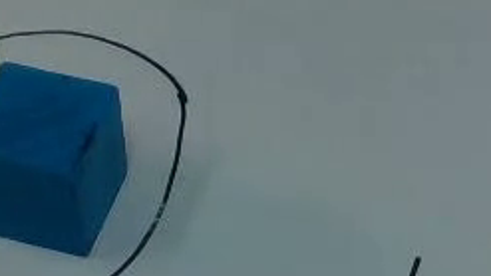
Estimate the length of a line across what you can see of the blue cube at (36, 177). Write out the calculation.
Actual span ≈ 6.9 cm
Edges: (21, 242), (61, 74)
Span in the image = sqrt((61 - 21)^2 + (242 - 74)^2) = 173 px
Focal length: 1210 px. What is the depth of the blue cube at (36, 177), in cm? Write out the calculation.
Depth = focal length * actual span / span in the image = 1210 * 6.9 / 173 = 48.3 cm
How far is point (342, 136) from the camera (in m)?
0.530
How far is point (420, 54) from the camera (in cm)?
56.5
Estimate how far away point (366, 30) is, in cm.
57.4
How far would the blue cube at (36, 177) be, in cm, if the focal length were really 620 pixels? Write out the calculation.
Depth = focal length * actual span / span in the image = 620 * 6.9 / 173 = 24.7 cm
